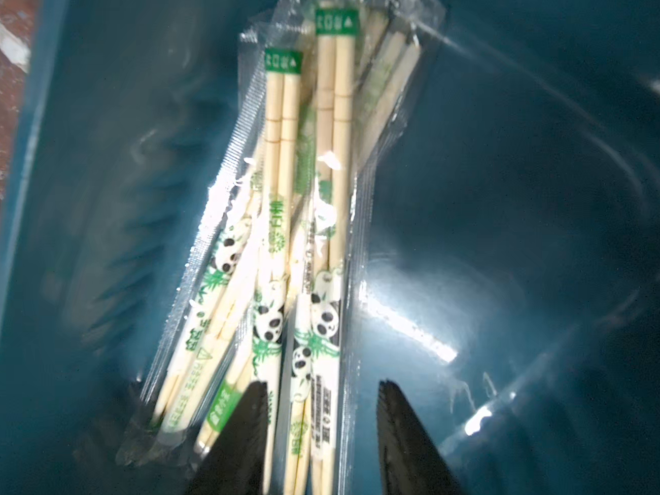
sideways and vertical correction to aim the gripper at the green label @ [336, 22]? -> right by 0.3 cm / up by 8.7 cm
how far in front of the tool tip is the green label @ [336, 22], along the approach -> about 4.1 cm
